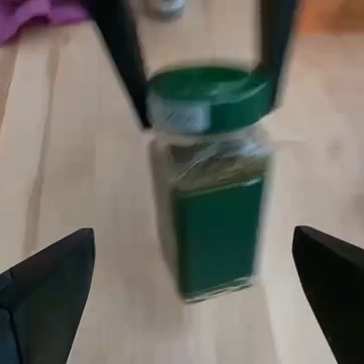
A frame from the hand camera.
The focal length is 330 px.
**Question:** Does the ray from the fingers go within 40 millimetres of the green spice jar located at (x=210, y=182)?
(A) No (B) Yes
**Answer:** (B) Yes

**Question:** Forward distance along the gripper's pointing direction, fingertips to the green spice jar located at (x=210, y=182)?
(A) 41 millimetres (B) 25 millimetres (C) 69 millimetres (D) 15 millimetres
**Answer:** (D) 15 millimetres

